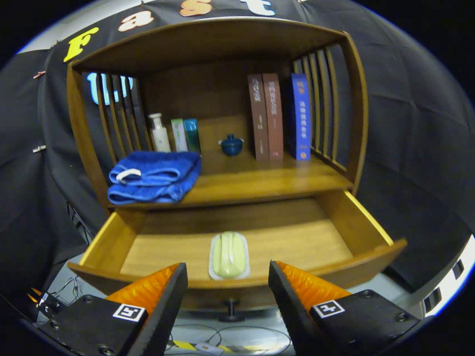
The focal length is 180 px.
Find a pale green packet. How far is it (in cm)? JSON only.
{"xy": [229, 255], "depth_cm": 31.3}
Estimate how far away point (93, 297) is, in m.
0.060
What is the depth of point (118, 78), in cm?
36.4
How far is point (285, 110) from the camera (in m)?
0.462
